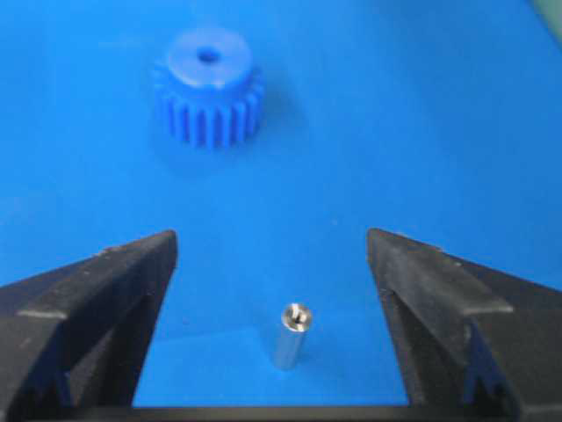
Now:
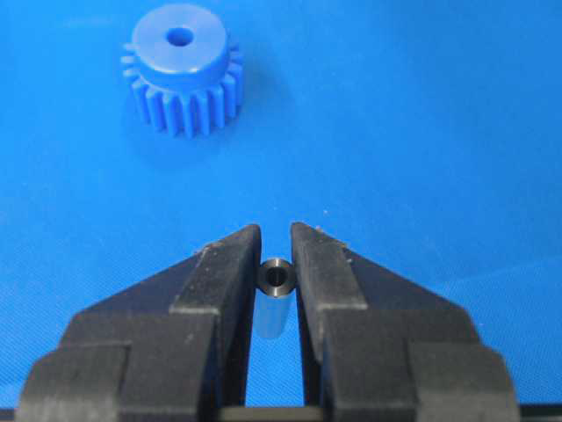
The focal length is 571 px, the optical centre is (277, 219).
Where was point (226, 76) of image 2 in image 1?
[249, 94]
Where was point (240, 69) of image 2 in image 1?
[261, 90]
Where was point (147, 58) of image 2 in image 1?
[178, 72]
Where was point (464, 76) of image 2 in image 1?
[466, 110]
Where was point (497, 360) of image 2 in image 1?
on the gripper
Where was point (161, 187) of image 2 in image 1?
[182, 192]
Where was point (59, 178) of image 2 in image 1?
[88, 178]
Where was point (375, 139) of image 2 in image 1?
[382, 161]
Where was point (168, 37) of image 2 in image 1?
[198, 56]
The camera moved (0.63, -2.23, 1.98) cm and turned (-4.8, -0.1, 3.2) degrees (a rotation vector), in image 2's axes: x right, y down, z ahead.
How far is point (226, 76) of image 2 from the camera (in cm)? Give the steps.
Match in image 1: (249, 94)
Lens distortion: small
Without the rotation = (249, 94) rotated by (4.8, 0.1, -3.2) degrees = (241, 45)
Disparity in y = 45 − 76 = -31 px
Pixels from centre = 45 − 219 = -174 px
Depth = (focal length × move down − pixels from centre × move ahead) ÷ disparity = (571 × (-2.23) − (-174) × 1.98) ÷ (-31) = (-1273.33 − (-344.52)) ÷ (-31) = -928.81 ÷ (-31) = 30.0 cm
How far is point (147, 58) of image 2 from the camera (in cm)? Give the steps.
Match in image 1: (178, 72)
Lens distortion: small
Without the rotation = (178, 72) rotated by (4.8, 0.1, -3.2) degrees = (167, 26)
Disparity in y = 26 − 58 = -32 px
Pixels from centre = 26 − 219 = -193 px
Depth = (focal length × move down − pixels from centre × move ahead) ÷ disparity = (571 × (-2.23) − (-193) × 1.98) ÷ (-32) = (-1273.33 − (-382.14)) ÷ (-32) = -891.19 ÷ (-32) = 27.8 cm
